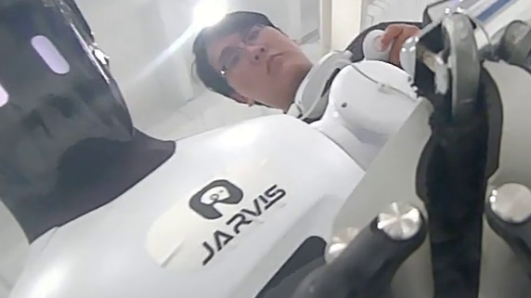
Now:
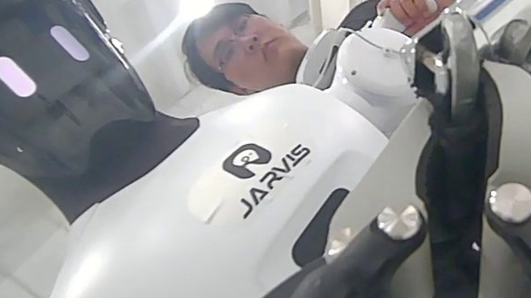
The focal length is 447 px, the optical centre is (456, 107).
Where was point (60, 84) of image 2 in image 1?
[37, 96]
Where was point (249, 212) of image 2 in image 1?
[209, 257]
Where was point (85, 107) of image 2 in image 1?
[61, 120]
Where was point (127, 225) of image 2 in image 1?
[81, 257]
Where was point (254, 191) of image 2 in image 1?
[219, 235]
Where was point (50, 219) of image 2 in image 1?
hidden
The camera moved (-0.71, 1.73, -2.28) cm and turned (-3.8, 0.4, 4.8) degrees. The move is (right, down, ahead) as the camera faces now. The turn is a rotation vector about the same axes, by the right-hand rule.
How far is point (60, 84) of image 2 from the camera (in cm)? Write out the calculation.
Same point in image 1: (37, 96)
Lens distortion: too large to triangulate
Depth ≈ 37.3 cm
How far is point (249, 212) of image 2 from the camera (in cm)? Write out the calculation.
Same point in image 1: (209, 257)
Lens distortion: too large to triangulate
Depth ≈ 31.5 cm
